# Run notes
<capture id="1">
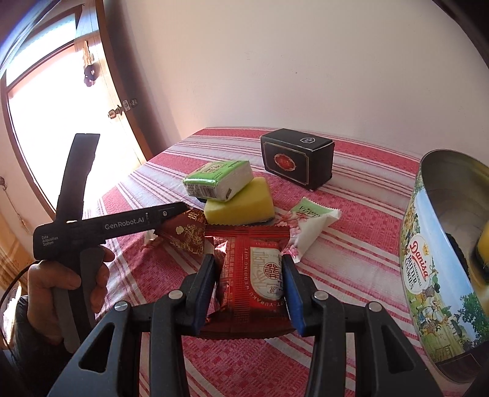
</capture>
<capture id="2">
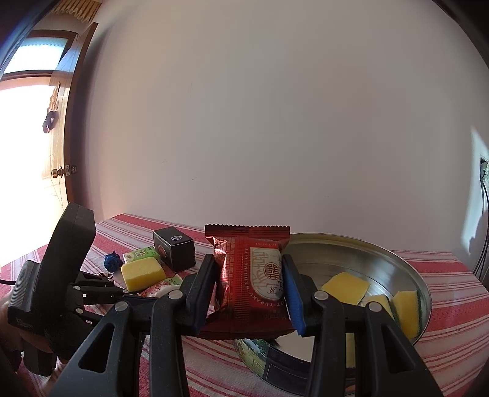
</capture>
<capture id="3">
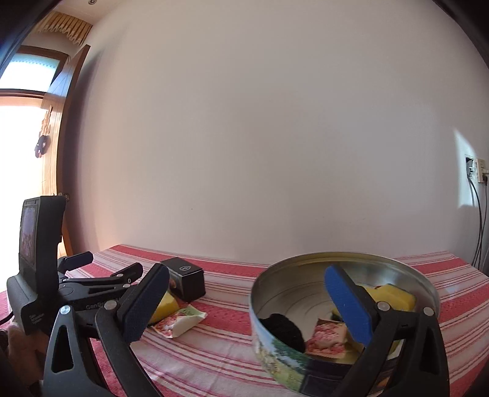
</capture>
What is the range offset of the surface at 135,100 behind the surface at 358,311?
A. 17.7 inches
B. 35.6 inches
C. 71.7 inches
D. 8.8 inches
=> A
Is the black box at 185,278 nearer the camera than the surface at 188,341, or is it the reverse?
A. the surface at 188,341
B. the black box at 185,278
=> A
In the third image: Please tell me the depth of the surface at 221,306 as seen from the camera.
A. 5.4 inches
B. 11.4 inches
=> B
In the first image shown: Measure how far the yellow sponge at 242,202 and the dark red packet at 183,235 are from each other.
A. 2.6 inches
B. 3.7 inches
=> A
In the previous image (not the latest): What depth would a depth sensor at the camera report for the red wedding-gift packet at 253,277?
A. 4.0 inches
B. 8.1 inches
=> A
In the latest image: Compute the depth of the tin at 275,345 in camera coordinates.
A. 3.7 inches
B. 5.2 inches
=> B
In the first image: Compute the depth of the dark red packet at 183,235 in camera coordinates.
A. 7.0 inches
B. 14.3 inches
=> A
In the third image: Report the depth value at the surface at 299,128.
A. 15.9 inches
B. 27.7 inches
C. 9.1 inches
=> A
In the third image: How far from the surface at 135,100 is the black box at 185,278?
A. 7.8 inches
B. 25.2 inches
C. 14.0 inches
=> B
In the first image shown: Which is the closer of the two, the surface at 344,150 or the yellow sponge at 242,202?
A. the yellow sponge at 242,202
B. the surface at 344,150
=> A
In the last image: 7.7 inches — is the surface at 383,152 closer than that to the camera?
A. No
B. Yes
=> A
